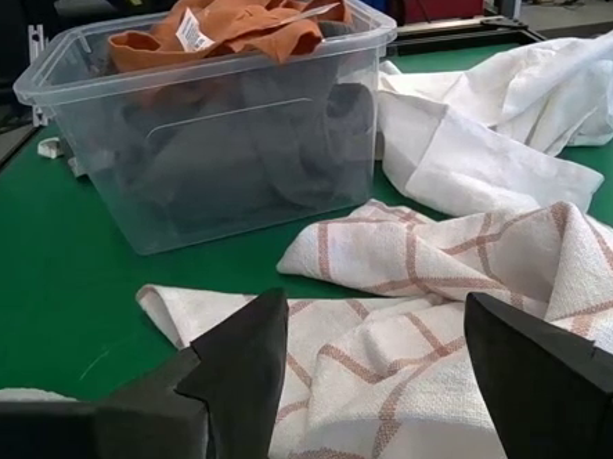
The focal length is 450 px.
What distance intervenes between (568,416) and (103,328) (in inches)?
12.40

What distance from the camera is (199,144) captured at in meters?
0.32

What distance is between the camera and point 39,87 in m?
0.29

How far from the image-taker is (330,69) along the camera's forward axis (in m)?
0.31

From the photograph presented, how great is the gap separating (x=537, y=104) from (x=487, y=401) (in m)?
0.39

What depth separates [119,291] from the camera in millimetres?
349

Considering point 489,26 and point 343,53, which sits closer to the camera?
point 343,53

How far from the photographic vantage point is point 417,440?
6.09 inches

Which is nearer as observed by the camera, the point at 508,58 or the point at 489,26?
the point at 508,58

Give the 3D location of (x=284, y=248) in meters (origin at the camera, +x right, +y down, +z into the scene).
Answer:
(-0.017, 0.015, 0.367)

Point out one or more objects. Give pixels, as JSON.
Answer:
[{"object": "red-checked towel", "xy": [428, 351]}]

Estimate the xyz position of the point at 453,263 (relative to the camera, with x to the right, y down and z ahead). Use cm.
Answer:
(8.9, 2.0, 26.7)

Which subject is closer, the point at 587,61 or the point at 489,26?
the point at 587,61

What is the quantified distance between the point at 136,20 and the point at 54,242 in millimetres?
214

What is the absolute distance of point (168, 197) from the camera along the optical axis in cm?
34.6

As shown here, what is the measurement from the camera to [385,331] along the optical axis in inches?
9.43

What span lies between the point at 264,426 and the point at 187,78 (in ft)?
0.81

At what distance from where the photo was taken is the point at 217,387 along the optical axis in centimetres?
6.3
